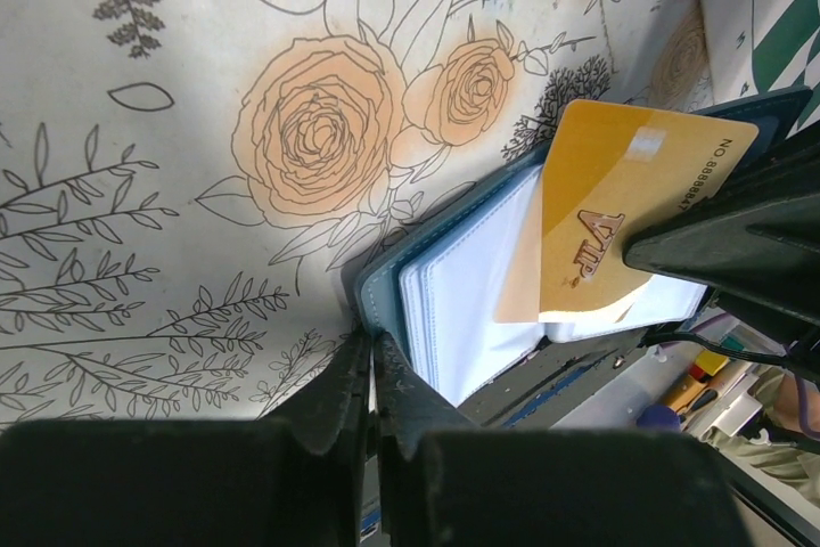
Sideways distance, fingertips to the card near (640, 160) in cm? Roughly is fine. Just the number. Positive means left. -8
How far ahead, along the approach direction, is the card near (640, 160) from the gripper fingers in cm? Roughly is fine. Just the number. 4
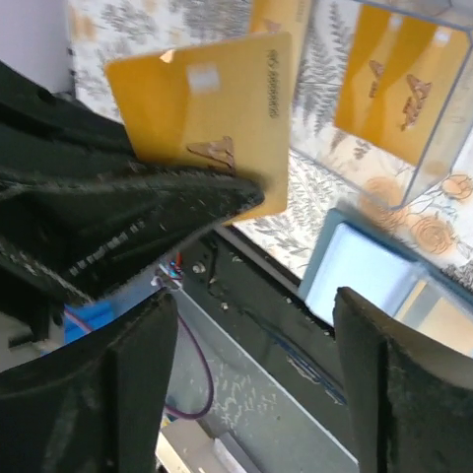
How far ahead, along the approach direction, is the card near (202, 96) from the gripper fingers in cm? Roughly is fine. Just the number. 4
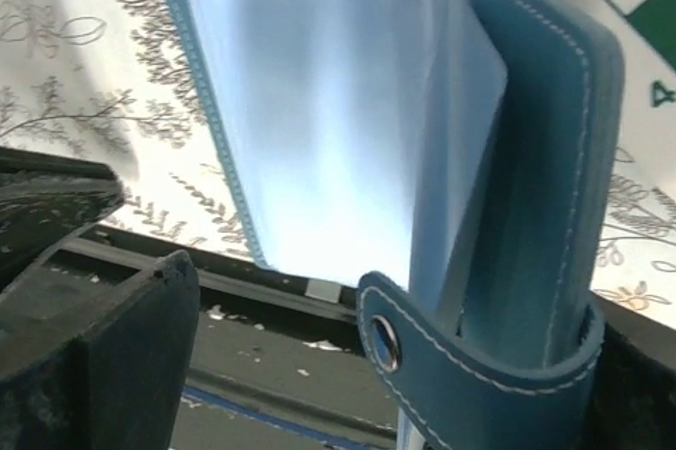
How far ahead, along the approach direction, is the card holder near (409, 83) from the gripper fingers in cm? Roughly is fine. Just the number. 3
